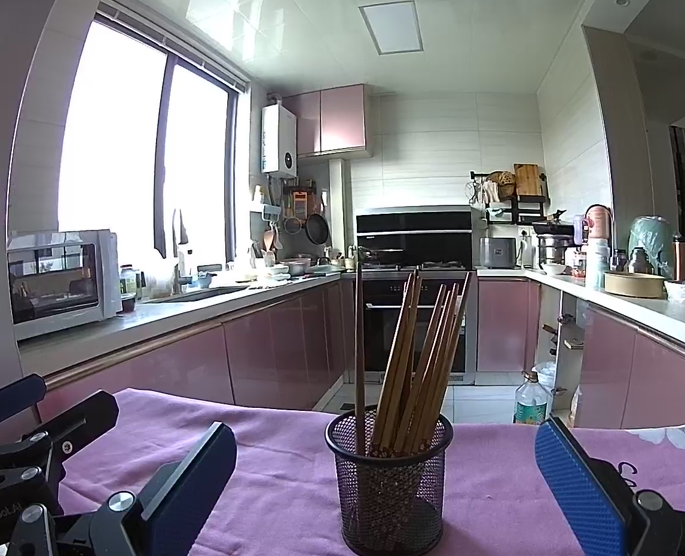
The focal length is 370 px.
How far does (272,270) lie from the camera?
83.08 inches

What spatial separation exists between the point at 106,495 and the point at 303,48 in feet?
8.01

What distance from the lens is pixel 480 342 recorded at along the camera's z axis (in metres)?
2.25

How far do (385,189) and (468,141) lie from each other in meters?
0.79

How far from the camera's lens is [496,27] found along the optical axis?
1.66 metres

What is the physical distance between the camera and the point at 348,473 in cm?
21.3

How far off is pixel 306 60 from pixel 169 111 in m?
1.00

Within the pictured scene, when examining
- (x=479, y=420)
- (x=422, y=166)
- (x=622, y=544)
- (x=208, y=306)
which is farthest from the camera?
(x=422, y=166)

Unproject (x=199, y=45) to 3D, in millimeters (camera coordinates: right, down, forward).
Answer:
(-882, -1407, 1750)

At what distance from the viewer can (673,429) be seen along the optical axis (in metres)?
0.28

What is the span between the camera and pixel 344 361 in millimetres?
2491

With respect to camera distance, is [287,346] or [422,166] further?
[422,166]

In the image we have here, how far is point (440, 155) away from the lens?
2.75 metres

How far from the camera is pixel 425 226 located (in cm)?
268.9

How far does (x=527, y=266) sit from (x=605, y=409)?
1.53m

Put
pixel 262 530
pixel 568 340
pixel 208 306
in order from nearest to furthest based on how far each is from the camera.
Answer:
pixel 262 530 < pixel 208 306 < pixel 568 340

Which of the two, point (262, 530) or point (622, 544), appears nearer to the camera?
point (622, 544)

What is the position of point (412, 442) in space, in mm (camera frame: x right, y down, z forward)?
(49, 119, 243)

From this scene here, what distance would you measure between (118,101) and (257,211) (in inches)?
48.56

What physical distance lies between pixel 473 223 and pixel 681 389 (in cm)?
223.6

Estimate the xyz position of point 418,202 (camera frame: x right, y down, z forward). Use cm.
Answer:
(58.4, -60.7, 282.1)

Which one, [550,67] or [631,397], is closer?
[631,397]

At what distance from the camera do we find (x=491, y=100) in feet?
8.48
